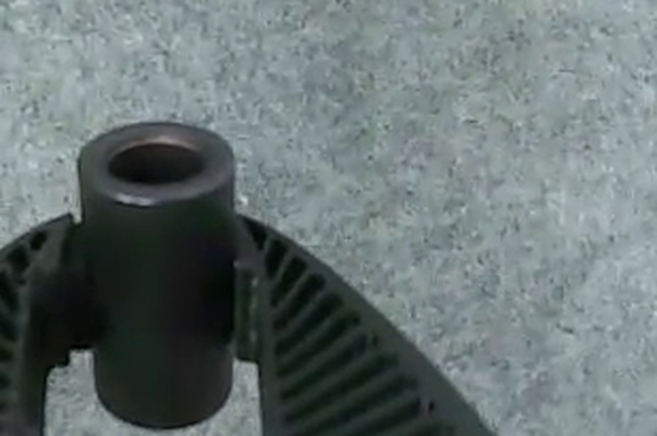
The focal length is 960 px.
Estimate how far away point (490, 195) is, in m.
0.282
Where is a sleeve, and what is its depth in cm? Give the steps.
Location: (157, 322)
Endpoints: (161, 121), (161, 428)
Size in pixels = 428 - 121 = 307 px
Actual size ≈ 4.3 cm
Depth = focal length * actual size / size in pixels = 960 * 4.3 / 307 = 13.4 cm
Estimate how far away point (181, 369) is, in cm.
13.0
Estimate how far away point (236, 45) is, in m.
0.275
